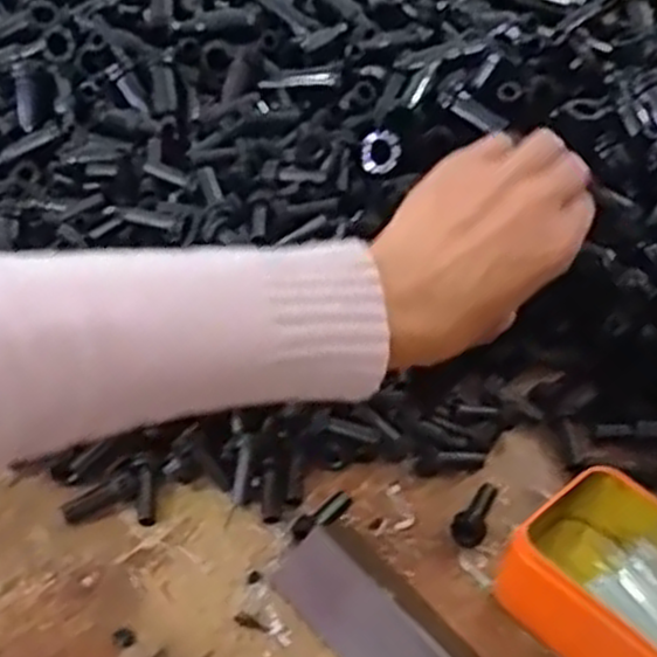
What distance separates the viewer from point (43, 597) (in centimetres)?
41.6

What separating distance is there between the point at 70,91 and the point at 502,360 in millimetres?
346

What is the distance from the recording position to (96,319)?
12.69 inches

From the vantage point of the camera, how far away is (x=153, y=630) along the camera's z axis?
409 mm

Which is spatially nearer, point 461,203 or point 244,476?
point 461,203

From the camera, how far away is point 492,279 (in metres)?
0.398

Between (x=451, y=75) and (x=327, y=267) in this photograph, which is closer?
(x=327, y=267)

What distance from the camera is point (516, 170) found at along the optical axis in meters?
0.417

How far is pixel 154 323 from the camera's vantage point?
0.331 metres

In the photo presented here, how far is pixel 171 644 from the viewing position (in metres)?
0.405

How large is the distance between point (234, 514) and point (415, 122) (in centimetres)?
25.8

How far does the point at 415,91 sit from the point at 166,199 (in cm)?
17.1

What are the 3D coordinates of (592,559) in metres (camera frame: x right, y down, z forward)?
(0.135, 0.119, 0.456)

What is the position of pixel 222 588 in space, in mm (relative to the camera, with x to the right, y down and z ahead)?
(-52, 128, 430)

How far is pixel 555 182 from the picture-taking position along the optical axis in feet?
1.385

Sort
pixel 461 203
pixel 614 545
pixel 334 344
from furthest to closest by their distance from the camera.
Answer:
pixel 614 545 → pixel 461 203 → pixel 334 344

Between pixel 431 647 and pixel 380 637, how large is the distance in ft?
0.079

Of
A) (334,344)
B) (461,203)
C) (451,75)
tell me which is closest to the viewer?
(334,344)

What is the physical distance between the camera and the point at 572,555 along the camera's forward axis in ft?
1.515

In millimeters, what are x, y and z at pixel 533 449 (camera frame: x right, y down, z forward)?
(115, 69, 506)

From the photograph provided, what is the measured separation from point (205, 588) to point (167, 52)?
15.10 inches

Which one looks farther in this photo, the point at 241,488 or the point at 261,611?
the point at 241,488

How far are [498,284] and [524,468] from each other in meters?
0.140
